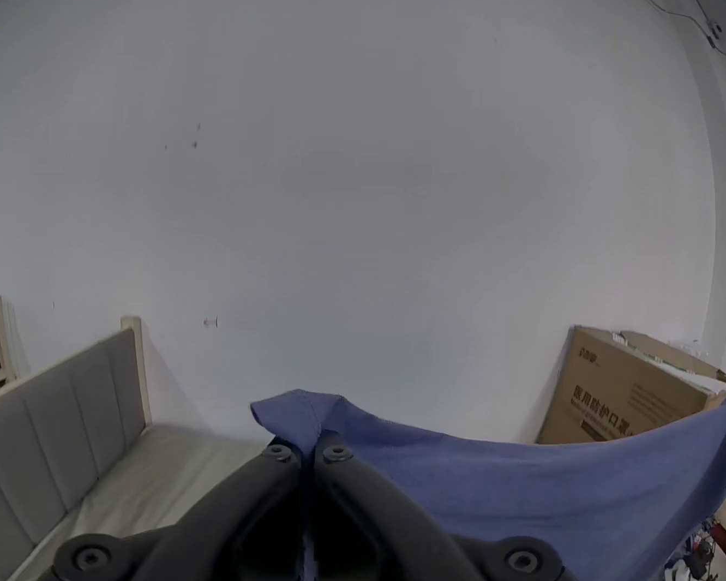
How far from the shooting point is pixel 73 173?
722 mm

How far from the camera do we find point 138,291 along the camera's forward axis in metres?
0.826

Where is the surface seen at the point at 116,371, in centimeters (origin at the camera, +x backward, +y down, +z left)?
(-68.2, 24.0, 70.8)

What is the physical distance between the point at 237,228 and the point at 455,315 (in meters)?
0.704

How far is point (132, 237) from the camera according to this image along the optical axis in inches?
31.32

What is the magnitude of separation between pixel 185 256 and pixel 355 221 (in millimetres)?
524

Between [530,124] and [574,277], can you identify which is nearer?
[530,124]

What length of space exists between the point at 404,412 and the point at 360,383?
187 millimetres

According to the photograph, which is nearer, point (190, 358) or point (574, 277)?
point (190, 358)

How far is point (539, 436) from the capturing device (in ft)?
3.450

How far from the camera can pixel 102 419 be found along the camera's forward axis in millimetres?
589

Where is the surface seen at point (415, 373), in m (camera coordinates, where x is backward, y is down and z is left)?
(-0.956, 0.262, -0.171)

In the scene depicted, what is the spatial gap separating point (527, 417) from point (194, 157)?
1.465 meters

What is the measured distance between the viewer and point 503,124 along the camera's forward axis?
854 millimetres

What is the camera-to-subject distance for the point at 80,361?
1.757ft

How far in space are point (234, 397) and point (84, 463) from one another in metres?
0.526

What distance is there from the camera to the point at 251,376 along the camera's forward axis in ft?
2.983

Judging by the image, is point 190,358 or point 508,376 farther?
point 508,376

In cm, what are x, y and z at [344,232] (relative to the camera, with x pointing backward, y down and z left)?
(-86.6, -16.5, 5.0)

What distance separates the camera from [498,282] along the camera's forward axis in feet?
3.066

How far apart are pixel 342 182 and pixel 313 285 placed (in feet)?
1.007
